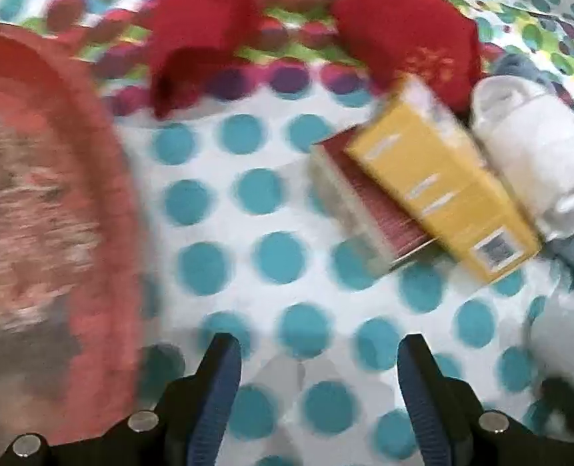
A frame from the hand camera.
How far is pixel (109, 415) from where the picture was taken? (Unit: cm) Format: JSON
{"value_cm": 12.0}
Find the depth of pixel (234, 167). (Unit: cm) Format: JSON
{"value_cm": 19.5}
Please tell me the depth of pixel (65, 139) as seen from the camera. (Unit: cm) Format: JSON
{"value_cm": 18.9}
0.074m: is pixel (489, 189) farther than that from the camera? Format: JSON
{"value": true}
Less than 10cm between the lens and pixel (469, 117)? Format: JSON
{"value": false}
